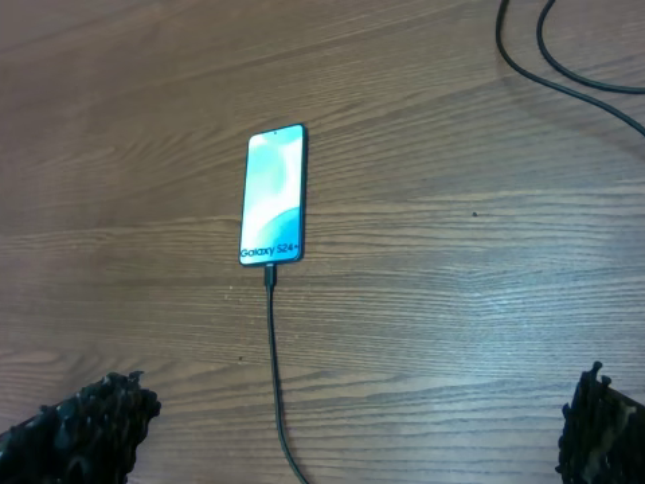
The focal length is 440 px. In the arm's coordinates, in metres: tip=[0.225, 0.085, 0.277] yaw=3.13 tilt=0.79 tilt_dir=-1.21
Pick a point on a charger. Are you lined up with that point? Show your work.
Charger: pixel (272, 338)
Where the gripper would land, going straight down: (482, 381)
Error right in the picture ≈ -0.200 m
Error up in the picture ≈ 0.038 m
Picture right, in the arm's axes = (cos(yaw), sin(yaw)) = (cos(3.13), sin(3.13)) = (-1.000, 0.012)
Picture up, in the arm's axes = (-sin(yaw), cos(yaw)) = (-0.012, -1.000)
Move = error right × picture right + error up × picture up = -0.200 × (-1.000, 0.012) + 0.038 × (-0.012, -1.000) = (0.200, -0.040) m
New position = tip + move = (0.225, 0.085) + (0.200, -0.040) = (0.425, 0.045) m
Distance to move = √(0.200² + (-0.040)²) = 0.204 m
Lined up (within 0.02 m)? 0.204 ≥ 0.02, so no
